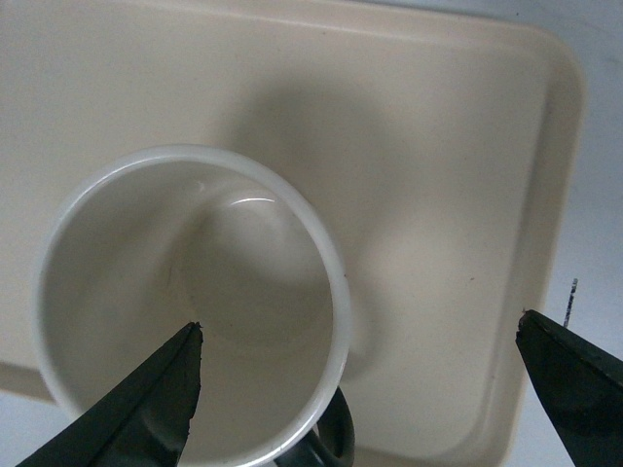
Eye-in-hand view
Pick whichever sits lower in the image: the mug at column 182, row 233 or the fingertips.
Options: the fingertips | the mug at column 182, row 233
the fingertips
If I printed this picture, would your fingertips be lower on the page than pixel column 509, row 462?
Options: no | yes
no
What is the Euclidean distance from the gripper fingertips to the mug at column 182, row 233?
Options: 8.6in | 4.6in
4.6in
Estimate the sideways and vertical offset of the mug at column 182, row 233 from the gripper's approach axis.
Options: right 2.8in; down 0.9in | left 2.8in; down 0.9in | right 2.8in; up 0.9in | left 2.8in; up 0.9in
left 2.8in; down 0.9in
